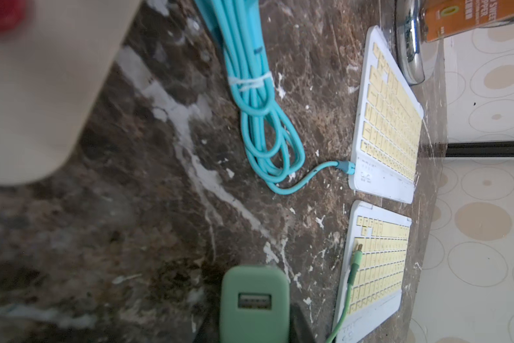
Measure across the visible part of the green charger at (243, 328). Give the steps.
Physical size ~ 2.5 cm
Opposite edges: (219, 328), (289, 328)
Apparent size = 289 - 219 = 70 px
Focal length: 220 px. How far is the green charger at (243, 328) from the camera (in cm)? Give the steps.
Depth = focal length * physical size / apparent size = 220 * 2.5 / 70 = 7.9 cm
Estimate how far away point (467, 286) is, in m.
0.525
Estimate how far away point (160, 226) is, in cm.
9.3
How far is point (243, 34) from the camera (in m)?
0.085
